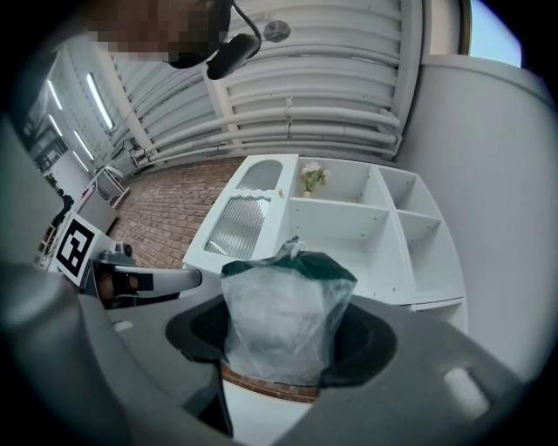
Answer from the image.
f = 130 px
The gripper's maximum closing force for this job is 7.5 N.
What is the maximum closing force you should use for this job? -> The maximum closing force is 7.5 N.
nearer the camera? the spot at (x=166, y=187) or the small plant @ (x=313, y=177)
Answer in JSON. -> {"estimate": "small plant @ (x=313, y=177)"}
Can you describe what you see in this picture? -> A gripper is holding a clear plastic package with a dark green top in front of a white shelf unit, with a brick floor and a white slatted ceiling or wall behind it.
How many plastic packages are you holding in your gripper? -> One.
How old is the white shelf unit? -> I can't tell from the photo.
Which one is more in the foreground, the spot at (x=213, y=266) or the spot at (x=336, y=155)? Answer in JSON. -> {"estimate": "spot at (x=213, y=266)"}
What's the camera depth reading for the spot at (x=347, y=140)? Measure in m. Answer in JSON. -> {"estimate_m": 1.14}
